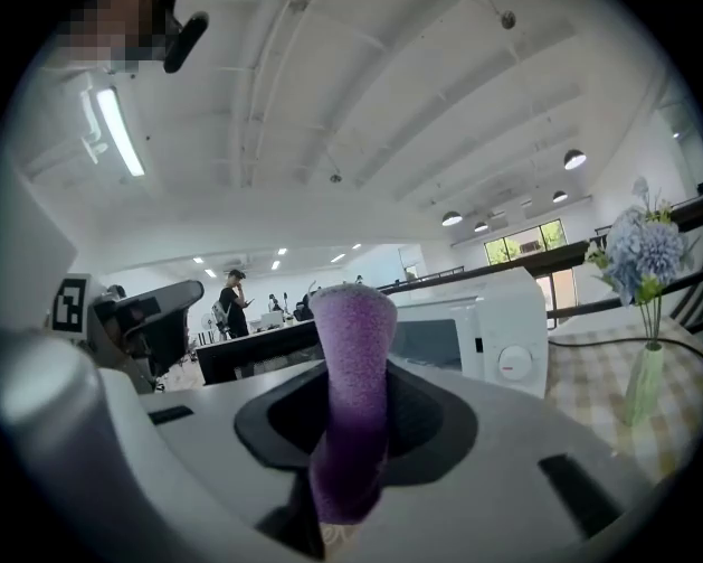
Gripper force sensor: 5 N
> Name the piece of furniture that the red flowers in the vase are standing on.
The flowers are blue, on a cloth-covered table.
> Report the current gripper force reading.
The gripper force sensor reads 5 N.
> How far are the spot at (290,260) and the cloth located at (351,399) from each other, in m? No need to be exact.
I get 6.1 m.
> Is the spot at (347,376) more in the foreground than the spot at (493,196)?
yep
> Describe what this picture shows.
A fisheye view of a bright white room shows a purple object in the gripper up front, a white appliance with a knob, flowers in a vase on a checked cloth, and a person standing in the background.
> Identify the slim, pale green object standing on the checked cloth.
A vase
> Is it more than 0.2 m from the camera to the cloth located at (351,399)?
nope
